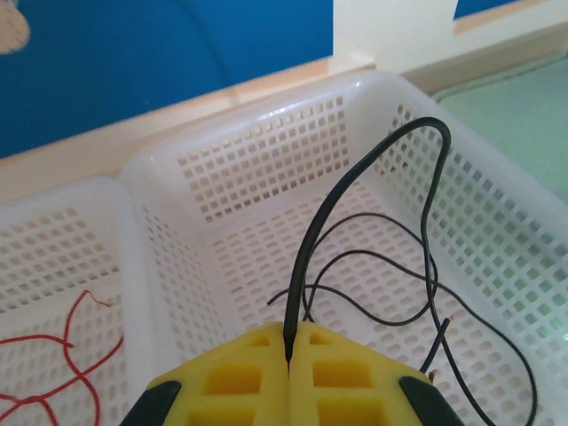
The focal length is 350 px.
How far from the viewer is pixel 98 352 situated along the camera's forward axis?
0.947ft

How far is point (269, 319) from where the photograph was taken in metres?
0.295

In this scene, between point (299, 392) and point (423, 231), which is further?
point (423, 231)

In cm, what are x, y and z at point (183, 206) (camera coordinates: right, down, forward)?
(-9.3, -0.6, 32.2)

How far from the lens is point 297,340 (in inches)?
3.15

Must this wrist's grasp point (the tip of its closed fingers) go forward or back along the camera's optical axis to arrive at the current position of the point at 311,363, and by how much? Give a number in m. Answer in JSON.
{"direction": "back", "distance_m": 0.024}

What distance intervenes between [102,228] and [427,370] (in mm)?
281

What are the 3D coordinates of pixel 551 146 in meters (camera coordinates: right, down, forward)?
(0.208, -0.051, 0.269)

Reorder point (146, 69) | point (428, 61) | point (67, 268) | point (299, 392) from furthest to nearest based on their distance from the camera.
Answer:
point (428, 61), point (67, 268), point (146, 69), point (299, 392)

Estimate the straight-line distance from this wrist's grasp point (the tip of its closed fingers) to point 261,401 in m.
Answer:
0.036

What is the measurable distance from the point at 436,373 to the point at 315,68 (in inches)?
10.60

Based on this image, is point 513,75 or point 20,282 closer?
point 20,282

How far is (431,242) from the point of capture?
316mm

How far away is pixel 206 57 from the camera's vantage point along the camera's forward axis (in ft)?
0.888

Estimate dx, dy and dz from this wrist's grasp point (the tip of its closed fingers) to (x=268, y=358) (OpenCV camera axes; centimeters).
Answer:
(-0.5, -0.5, -2.2)

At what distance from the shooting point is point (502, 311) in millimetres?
267

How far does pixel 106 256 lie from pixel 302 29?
0.256 meters

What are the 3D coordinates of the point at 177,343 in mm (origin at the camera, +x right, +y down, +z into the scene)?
(-63, 77, 205)

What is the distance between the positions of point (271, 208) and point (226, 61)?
0.146 m

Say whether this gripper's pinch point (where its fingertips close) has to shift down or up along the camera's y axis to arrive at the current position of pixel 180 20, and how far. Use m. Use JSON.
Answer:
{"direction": "up", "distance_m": 0.171}

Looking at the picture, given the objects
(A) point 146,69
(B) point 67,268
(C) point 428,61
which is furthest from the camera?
(C) point 428,61

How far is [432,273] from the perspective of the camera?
302 mm

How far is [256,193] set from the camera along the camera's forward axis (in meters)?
0.352

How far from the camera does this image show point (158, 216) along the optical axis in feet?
0.921

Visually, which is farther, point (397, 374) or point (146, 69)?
point (146, 69)

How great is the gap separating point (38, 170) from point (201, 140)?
136 millimetres

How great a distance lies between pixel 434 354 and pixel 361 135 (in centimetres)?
21.0
